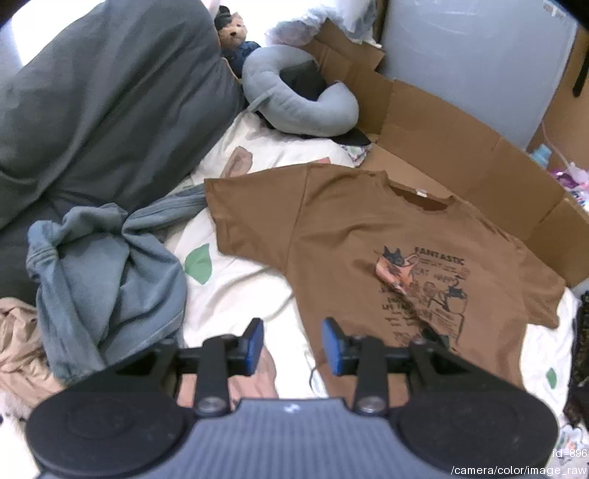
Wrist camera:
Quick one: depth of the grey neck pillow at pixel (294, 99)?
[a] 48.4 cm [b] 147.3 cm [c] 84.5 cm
[a]
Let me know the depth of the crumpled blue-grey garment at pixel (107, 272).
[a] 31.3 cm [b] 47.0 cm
[a]
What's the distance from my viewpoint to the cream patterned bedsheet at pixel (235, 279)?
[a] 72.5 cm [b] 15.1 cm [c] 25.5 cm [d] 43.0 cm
[d]
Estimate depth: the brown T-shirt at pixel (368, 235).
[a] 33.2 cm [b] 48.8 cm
[b]
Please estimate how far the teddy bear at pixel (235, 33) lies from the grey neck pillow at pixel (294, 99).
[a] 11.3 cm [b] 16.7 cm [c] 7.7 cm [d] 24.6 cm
[d]
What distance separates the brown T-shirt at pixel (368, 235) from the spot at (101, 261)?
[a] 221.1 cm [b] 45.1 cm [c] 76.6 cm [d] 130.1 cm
[b]
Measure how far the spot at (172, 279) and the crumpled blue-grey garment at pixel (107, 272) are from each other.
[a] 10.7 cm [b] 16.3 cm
[a]
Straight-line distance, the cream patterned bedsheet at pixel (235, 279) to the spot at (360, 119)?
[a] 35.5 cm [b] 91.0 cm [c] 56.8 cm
[c]
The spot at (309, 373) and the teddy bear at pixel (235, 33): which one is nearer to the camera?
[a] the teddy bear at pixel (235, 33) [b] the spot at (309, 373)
[b]
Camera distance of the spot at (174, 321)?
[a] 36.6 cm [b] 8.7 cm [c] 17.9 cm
[a]
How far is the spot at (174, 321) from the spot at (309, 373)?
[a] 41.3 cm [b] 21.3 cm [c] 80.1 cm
[b]
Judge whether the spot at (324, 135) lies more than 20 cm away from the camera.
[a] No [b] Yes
[b]
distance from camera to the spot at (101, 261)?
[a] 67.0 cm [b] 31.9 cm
[b]
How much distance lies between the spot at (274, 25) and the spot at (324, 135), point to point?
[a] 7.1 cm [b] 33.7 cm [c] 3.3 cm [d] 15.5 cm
[b]
